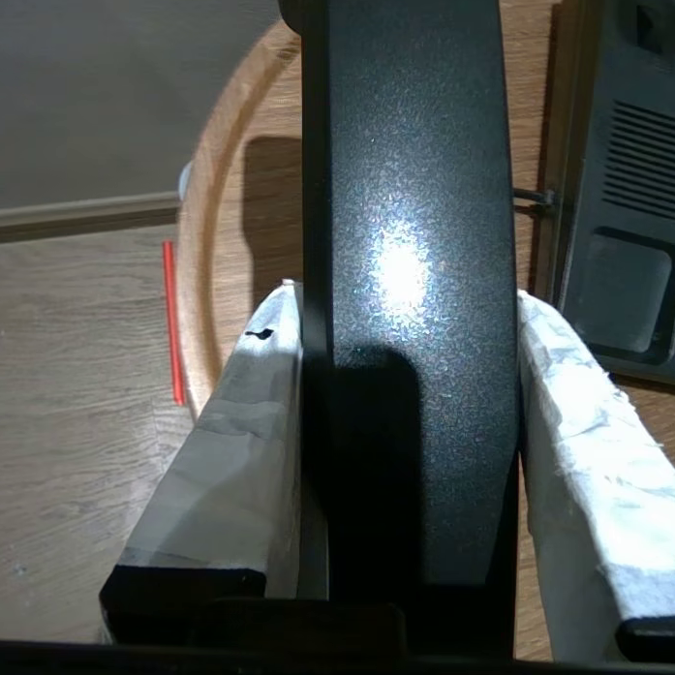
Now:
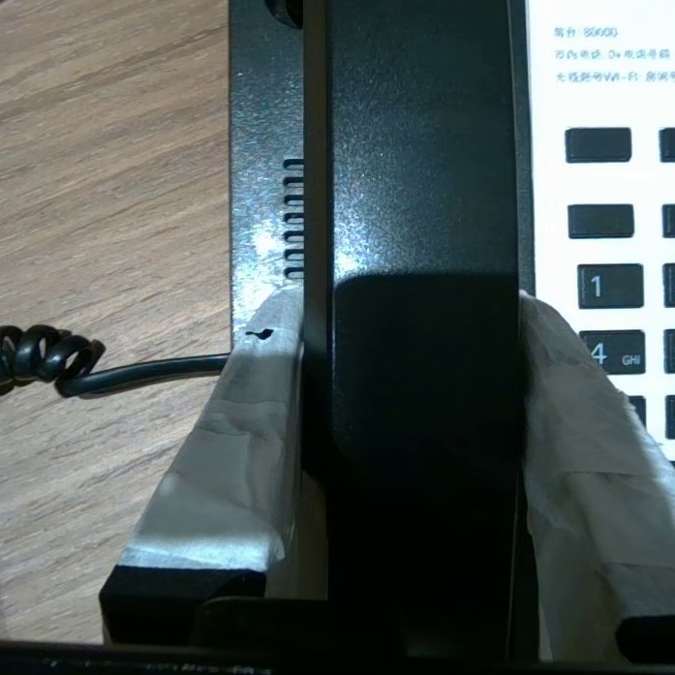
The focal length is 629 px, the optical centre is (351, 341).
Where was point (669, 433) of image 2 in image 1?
out of view
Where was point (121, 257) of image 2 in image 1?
hidden
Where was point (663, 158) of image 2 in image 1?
out of view
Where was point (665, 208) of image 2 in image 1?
out of view
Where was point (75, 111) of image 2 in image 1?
hidden
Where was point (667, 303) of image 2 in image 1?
out of view
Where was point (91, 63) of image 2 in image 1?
hidden
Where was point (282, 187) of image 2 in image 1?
[613, 112]
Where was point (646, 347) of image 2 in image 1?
out of view
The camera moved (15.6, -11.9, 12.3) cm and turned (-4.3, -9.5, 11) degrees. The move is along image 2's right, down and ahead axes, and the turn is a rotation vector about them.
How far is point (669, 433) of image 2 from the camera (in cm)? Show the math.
In image 1: out of view, so can't triangulate
Depth by eye ≈ 14.1 cm
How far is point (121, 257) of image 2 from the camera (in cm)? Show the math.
In image 1: hidden, so can't triangulate
Depth by eye ≈ 17.2 cm
